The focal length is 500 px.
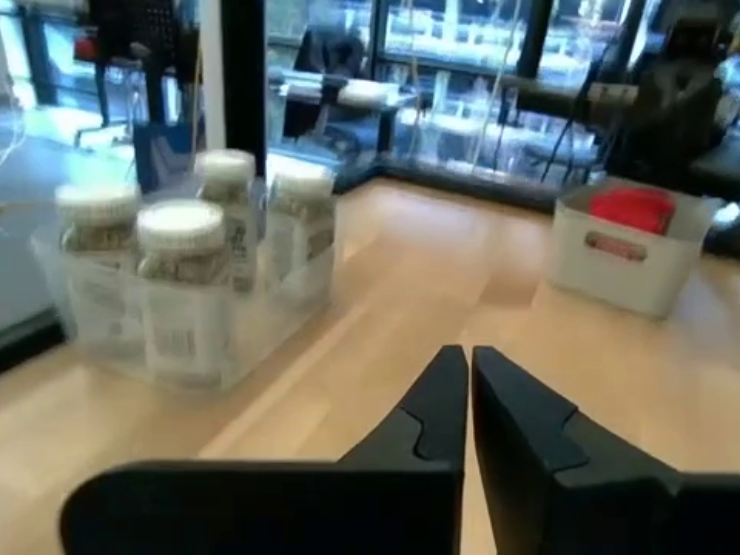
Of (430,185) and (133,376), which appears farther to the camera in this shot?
(430,185)

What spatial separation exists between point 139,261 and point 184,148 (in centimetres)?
267.7

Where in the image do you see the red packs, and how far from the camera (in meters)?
(629,208), 0.467 meters

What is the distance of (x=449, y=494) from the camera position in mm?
34

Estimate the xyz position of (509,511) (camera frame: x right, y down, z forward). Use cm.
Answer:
(2.1, 3.6, 7.4)

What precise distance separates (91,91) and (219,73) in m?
3.520

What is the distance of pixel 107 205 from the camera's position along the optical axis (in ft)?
0.984

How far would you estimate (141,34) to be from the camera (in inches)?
89.04

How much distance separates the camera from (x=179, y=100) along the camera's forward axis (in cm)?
266.4

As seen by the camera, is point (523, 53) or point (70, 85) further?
point (70, 85)

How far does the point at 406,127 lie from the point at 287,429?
2.477 meters

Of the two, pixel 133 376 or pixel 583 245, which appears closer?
pixel 133 376

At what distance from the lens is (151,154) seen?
2.780 metres

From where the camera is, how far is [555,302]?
0.468 metres

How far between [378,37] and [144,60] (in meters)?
1.772

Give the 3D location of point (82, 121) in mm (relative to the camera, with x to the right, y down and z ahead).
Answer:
(-2329, -1274, 4250)

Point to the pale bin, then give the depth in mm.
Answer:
(606, 278), 464 mm

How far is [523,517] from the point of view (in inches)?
2.65

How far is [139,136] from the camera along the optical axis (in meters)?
2.751

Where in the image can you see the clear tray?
(74, 315)
